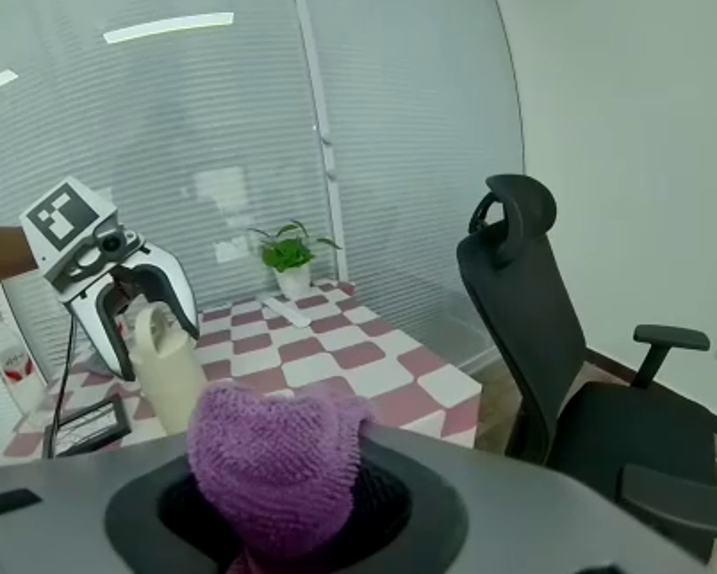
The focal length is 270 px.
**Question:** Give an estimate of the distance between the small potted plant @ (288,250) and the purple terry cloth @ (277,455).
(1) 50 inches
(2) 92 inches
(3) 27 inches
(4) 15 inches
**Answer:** 3

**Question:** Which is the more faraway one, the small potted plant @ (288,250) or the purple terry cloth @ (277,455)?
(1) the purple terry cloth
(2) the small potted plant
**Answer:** 2

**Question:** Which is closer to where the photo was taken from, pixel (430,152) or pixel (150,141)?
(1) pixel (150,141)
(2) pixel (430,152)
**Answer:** 1

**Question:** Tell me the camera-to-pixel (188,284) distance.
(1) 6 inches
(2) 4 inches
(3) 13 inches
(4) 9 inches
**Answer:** 4

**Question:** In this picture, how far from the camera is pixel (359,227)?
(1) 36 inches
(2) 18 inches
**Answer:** 1

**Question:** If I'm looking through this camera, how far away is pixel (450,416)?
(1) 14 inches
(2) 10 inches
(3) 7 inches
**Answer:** 1

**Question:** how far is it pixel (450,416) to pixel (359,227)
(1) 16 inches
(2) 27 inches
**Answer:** 2

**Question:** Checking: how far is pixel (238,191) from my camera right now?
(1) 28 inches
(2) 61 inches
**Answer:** 1

